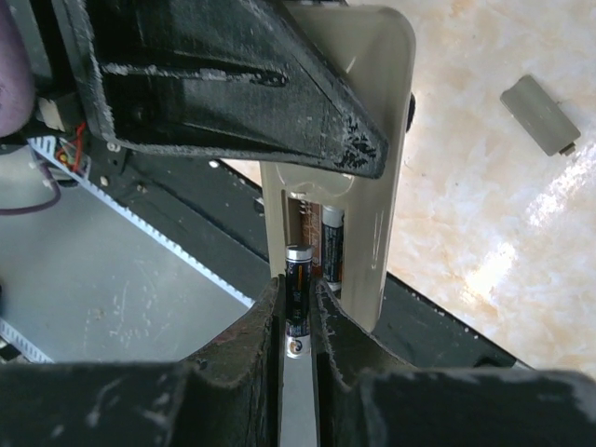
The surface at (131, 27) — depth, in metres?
Approximately 0.11 m
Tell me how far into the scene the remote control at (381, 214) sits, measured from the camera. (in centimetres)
Approximately 13 cm
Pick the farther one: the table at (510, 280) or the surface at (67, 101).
The table at (510, 280)
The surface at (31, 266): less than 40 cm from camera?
No
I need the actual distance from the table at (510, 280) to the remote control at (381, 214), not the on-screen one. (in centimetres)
Approximately 25 cm
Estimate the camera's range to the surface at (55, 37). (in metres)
Approximately 0.11 m
